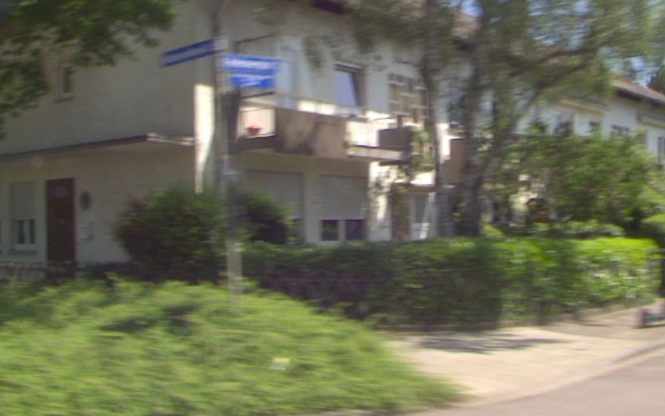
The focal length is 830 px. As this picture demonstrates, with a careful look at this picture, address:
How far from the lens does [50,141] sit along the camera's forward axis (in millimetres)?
20569

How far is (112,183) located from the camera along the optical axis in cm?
1889

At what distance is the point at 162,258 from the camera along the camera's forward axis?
1340cm

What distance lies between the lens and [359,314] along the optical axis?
1212 cm

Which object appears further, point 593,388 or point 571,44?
point 571,44

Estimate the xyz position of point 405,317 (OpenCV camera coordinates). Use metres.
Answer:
(1.08, 1.56, 12.22)

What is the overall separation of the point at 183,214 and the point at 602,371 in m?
6.69

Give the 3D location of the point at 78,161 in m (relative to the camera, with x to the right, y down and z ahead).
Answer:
(-6.01, -1.07, 19.63)

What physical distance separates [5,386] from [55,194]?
45.9ft

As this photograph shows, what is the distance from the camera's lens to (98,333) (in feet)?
27.9

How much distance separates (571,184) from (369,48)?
7124 millimetres

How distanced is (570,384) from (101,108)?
13.5 metres

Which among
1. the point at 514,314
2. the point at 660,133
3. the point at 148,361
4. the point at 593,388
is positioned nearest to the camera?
the point at 148,361

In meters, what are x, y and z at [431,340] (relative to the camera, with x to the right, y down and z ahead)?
(1.37, 1.78, 11.44)

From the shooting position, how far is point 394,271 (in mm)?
12220

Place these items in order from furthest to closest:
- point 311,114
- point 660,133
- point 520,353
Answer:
1. point 660,133
2. point 311,114
3. point 520,353

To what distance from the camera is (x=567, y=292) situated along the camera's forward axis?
45.9 feet

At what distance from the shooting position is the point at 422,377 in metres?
8.22

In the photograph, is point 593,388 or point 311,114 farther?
point 311,114

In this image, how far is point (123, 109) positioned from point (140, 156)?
1216 mm

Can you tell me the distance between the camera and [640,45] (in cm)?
1274

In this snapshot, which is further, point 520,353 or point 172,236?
point 172,236

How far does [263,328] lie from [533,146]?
37.6 ft
